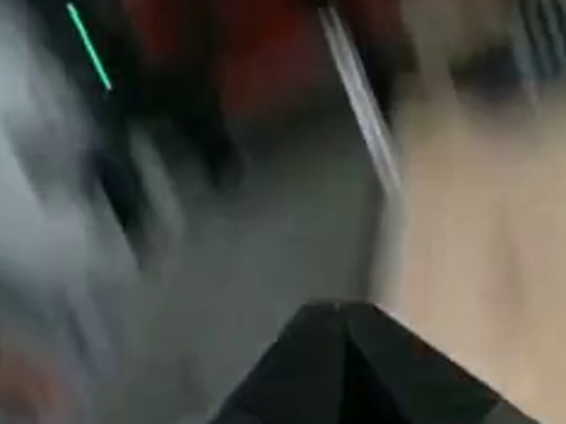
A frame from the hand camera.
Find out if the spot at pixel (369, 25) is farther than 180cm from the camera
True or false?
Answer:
false
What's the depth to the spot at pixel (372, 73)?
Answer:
roughly 84.9cm
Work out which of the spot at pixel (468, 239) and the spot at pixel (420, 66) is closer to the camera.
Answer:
the spot at pixel (468, 239)
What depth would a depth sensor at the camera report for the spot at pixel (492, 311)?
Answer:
roughly 53.9cm
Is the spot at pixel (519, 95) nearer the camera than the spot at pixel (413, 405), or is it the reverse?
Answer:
the spot at pixel (413, 405)
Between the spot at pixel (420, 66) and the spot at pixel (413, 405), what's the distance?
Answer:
roughly 74.8cm
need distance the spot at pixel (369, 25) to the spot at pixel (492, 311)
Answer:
roughly 43.6cm
